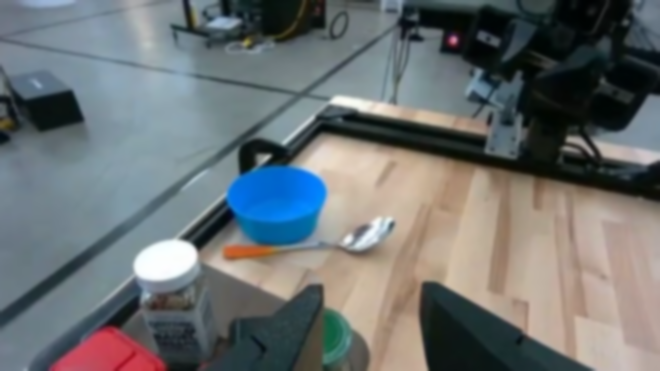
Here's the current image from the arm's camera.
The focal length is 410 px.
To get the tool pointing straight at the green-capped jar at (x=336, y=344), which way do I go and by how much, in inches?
0.4 inches left and 3.6 inches down, then it's aligned.
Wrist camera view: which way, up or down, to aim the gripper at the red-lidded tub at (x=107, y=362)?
I'd say down.
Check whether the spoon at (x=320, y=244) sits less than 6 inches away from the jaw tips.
no
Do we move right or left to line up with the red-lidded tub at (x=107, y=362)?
Going by the photo, left.
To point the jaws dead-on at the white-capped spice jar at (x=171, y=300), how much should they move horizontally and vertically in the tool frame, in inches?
The offset is 5.1 inches left and 3.7 inches down.
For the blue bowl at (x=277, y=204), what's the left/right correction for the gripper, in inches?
It's 3.4 inches left.
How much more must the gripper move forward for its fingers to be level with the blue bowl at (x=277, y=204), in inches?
16.2 inches forward.
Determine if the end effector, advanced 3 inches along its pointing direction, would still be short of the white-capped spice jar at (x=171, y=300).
yes
